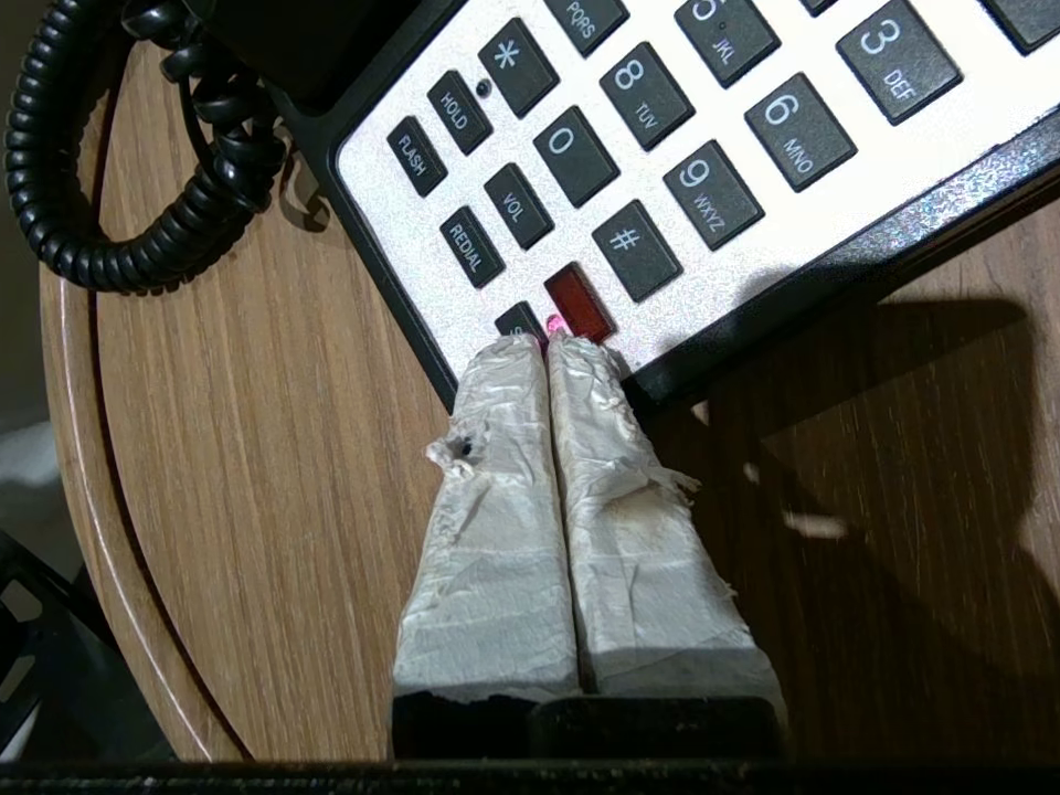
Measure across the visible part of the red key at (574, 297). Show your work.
Real size ≈ 1.5 cm
Edge pixels: (559, 272), (602, 343)
Apparent size = √((602 - 559)² + (343 - 272)²) = 83 px
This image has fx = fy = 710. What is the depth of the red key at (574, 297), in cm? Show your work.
Depth = focal length · real size / apparent size = 710 · 1.5 / 83 = 12.8 cm
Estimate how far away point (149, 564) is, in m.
0.230
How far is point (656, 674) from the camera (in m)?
0.069
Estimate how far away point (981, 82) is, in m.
0.094
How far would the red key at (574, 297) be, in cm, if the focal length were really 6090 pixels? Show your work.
Depth = focal length · real size / apparent size = 6090 · 1.5 / 83 = 110.1 cm
